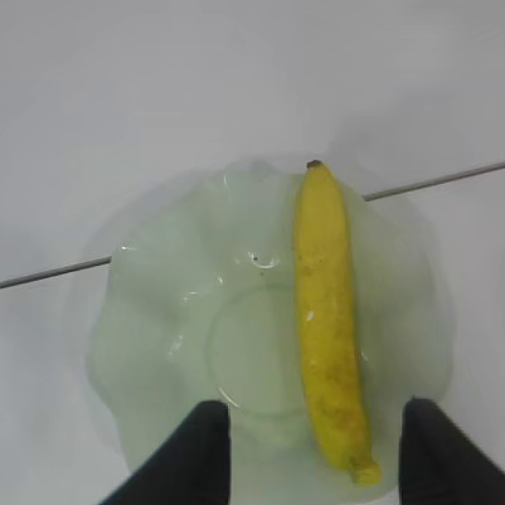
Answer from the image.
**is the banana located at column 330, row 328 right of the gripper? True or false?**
True

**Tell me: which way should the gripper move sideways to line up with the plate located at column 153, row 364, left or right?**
Left

